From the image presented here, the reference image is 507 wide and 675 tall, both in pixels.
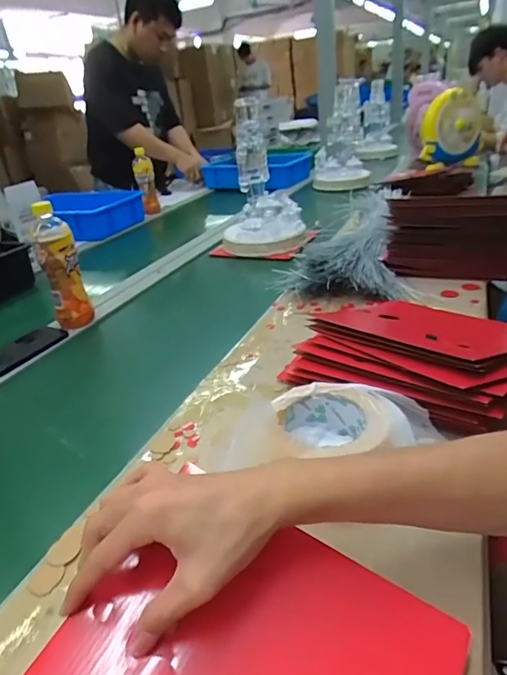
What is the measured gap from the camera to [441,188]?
136.0 cm

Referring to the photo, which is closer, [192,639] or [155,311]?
[192,639]

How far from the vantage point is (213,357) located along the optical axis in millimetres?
1126

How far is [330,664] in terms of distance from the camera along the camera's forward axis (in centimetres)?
27.9

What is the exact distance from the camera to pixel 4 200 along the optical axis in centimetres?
109.1

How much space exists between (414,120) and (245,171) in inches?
50.06

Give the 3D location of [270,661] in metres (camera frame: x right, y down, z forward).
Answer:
(0.010, 0.198, 0.279)

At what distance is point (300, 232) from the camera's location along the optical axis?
1117mm

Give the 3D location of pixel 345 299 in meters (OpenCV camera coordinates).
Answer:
(0.156, -0.065, 0.758)

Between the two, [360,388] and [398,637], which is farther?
[360,388]

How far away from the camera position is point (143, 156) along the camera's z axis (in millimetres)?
1565

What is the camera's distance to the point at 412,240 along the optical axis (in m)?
0.815

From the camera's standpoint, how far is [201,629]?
0.284 m

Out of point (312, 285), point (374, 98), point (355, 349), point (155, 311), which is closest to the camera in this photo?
point (355, 349)

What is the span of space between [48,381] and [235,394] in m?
0.297

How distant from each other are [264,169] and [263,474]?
0.933 metres

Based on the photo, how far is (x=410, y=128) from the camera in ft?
6.586

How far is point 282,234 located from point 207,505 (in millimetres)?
894

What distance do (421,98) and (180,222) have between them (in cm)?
120.3

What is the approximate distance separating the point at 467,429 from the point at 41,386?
558mm

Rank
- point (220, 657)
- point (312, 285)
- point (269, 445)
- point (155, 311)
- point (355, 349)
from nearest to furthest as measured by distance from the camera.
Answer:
point (220, 657) → point (269, 445) → point (355, 349) → point (312, 285) → point (155, 311)

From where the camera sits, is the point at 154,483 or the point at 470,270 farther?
the point at 470,270

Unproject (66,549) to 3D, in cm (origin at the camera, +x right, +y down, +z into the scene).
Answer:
(-16.3, 18.4, 39.2)
